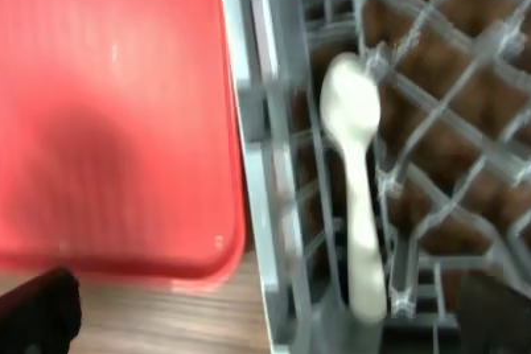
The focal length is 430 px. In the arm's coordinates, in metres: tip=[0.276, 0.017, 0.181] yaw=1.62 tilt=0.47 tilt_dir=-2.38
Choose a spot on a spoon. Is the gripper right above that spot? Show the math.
Spoon: pixel (357, 186)
Where the gripper would land: (355, 171)
Offset right in the image ≈ 0.001 m
Offset up in the image ≈ -0.009 m
Image right, in the arm's axes = (cos(yaw), sin(yaw)) = (cos(1.62), sin(1.62)) = (-0.049, 0.999)
Image up, in the arm's axes = (-sin(yaw), cos(yaw)) = (-0.999, -0.049)
Move = offset right · image right + offset up · image up = 0.001 · (-0.049, 0.999) + (-0.009) · (-0.999, -0.049) = (0.009, 0.001) m
New position = tip + move = (0.276, 0.017) + (0.009, 0.001) = (0.285, 0.018) m
Length of the move = √(0.009² + 0.001²) = 0.009 m
Lined up (within 0.02 m)? 0.009 < 0.02, so yes
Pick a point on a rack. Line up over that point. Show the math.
Rack: pixel (482, 94)
Where the gripper would land: (355, 171)
Offset right in the image ≈ 0.069 m
Offset up in the image ≈ 0.046 m
Image right, in the arm's axes = (cos(yaw), sin(yaw)) = (cos(1.62), sin(1.62)) = (-0.049, 0.999)
Image up, in the arm's axes = (-sin(yaw), cos(yaw)) = (-0.999, -0.049)
Move = offset right · image right + offset up · image up = 0.069 · (-0.049, 0.999) + 0.046 · (-0.999, -0.049) = (-0.049, 0.067) m
New position = tip + move = (0.276, 0.017) + (-0.049, 0.067) = (0.227, 0.084) m
Length of the move = √((-0.049)² + 0.067²) = 0.083 m
Lined up to begin with (within 0.02 m)? 0.083 ≥ 0.02, so no
